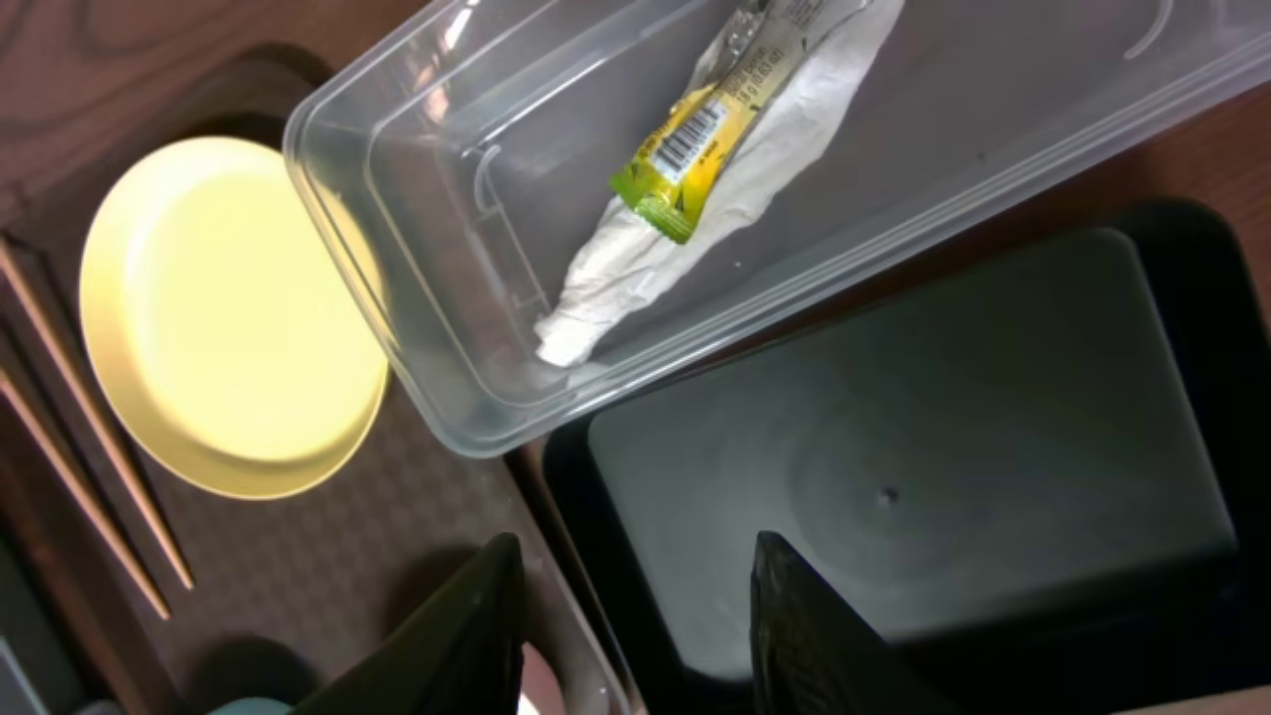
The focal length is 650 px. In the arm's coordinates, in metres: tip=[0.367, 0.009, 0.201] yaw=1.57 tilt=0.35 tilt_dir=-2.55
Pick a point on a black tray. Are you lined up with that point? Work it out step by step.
Black tray: at (1148, 638)
Spot straight below the gripper: (723, 369)
Gap right in the image ≈ 0.187 m
Gap up in the image ≈ -0.111 m
Image right, in the arm's axes = (cos(yaw), sin(yaw)) = (cos(1.57), sin(1.57)) = (0.001, 1.000)
Image up, in the arm's axes = (-sin(yaw), cos(yaw)) = (-1.000, 0.001)
Move = gap right × image right + gap up × image up = 0.187 × (0.001, 1.000) + (-0.111) × (-1.000, 0.001) = (0.111, 0.187) m
New position = tip + move = (0.367, 0.009) + (0.111, 0.187) = (0.478, 0.196) m
Length of the move = √(0.111² + 0.187²) = 0.217 m
Lined up (within 0.02 m)? 0.217 ≥ 0.02, so no
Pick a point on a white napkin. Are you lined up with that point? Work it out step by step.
White napkin: at (628, 267)
Spot straight below the gripper: (723, 369)
Gap right in the image ≈ -0.040 m
Gap up in the image ≈ 0.047 m
Image right, in the arm's axes = (cos(yaw), sin(yaw)) = (cos(1.57), sin(1.57)) = (0.001, 1.000)
Image up, in the arm's axes = (-sin(yaw), cos(yaw)) = (-1.000, 0.001)
Move = gap right × image right + gap up × image up = -0.040 × (0.001, 1.000) + 0.047 × (-1.000, 0.001) = (-0.047, -0.040) m
New position = tip + move = (0.367, 0.009) + (-0.047, -0.040) = (0.320, -0.031) m
Length of the move = √((-0.047)² + (-0.040)²) = 0.062 m
Lined up (within 0.02 m)? 0.062 ≥ 0.02, so no
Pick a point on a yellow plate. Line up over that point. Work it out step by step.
Yellow plate: at (241, 366)
Spot straight below the gripper: (723, 369)
Gap right in the image ≈ -0.259 m
Gap up in the image ≈ -0.008 m
Image right, in the arm's axes = (cos(yaw), sin(yaw)) = (cos(1.57), sin(1.57)) = (0.001, 1.000)
Image up, in the arm's axes = (-sin(yaw), cos(yaw)) = (-1.000, 0.001)
Move = gap right × image right + gap up × image up = -0.259 × (0.001, 1.000) + (-0.008) × (-1.000, 0.001) = (0.008, -0.259) m
New position = tip + move = (0.367, 0.009) + (0.008, -0.259) = (0.375, -0.250) m
Length of the move = √(0.008² + (-0.259)²) = 0.259 m
Lined up to begin with (within 0.02 m)? 0.259 ≥ 0.02, so no
